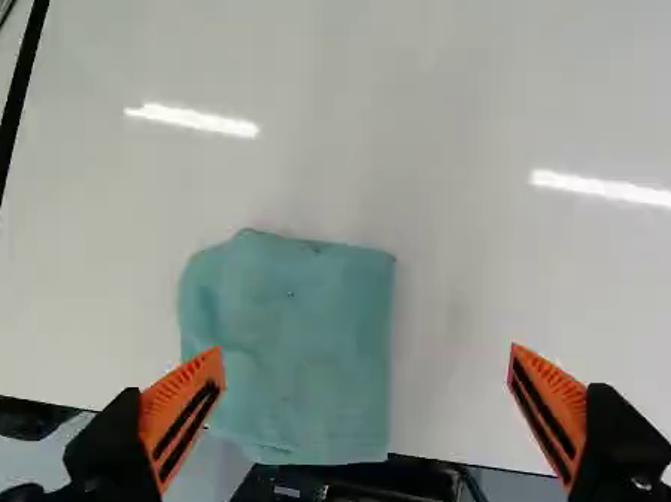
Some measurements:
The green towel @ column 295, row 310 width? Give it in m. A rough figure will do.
0.19 m
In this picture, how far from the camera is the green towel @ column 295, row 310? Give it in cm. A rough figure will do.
31 cm
